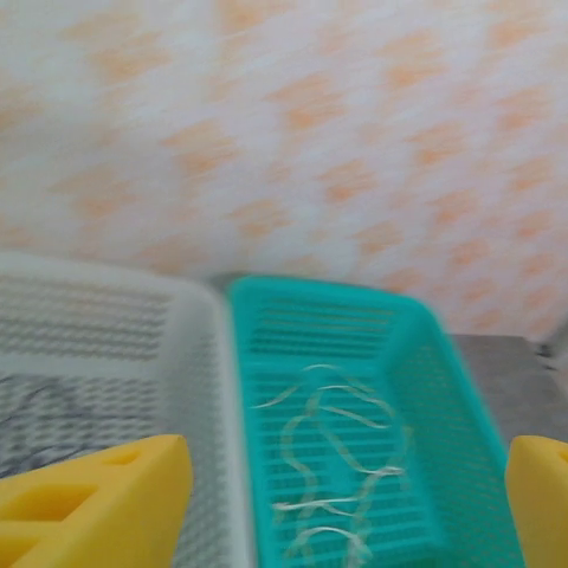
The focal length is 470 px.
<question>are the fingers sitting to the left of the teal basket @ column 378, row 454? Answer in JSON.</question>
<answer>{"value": true}</answer>
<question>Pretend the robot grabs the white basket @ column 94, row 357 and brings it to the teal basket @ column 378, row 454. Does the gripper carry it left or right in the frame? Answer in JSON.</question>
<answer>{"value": "right"}</answer>
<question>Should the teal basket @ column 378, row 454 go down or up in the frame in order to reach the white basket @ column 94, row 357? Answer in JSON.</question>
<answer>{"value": "up"}</answer>
